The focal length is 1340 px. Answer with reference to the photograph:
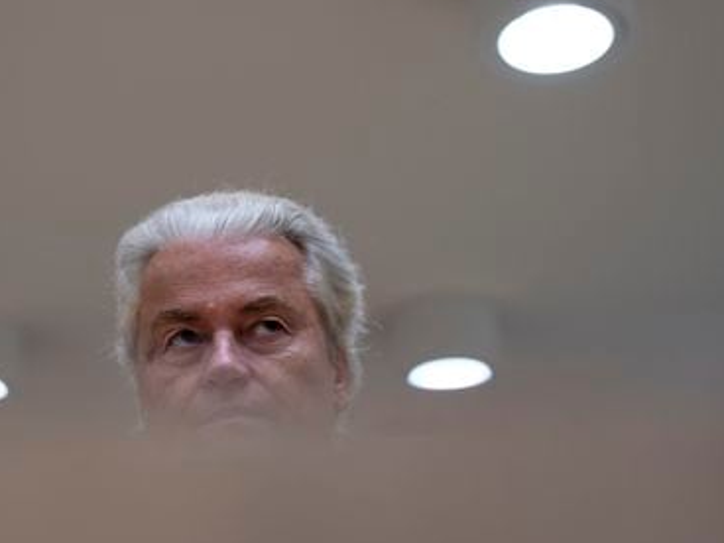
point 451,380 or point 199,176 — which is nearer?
point 199,176

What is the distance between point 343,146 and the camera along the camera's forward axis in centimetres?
270

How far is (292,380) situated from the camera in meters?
1.38

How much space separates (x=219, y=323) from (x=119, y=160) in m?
1.34

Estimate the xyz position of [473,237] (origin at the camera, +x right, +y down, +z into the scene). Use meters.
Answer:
(0.25, -0.08, 3.08)

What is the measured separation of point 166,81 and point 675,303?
1559mm

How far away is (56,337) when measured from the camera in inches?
132

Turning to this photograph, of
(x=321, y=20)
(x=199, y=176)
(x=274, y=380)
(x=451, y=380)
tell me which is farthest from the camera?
(x=451, y=380)

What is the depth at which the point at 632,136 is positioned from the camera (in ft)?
9.10

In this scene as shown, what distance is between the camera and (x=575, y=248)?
125 inches

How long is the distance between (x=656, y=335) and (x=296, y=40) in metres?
1.46

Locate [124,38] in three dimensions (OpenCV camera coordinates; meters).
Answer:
(-0.41, -0.40, 2.32)

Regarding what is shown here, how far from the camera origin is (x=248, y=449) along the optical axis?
0.36m

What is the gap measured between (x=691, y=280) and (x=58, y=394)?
64.7 inches

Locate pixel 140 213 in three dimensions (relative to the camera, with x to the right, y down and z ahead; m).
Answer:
(-0.47, -0.13, 2.85)

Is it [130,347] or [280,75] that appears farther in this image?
[280,75]

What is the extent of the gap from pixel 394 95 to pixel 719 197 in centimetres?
87

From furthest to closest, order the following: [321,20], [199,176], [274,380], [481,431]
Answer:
1. [199,176]
2. [321,20]
3. [274,380]
4. [481,431]

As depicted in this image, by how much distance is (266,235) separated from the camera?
4.97ft

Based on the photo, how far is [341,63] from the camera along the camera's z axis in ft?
8.04

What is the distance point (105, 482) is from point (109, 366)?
3159mm

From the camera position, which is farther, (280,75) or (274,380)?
(280,75)

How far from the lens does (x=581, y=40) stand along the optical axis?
7.20 ft
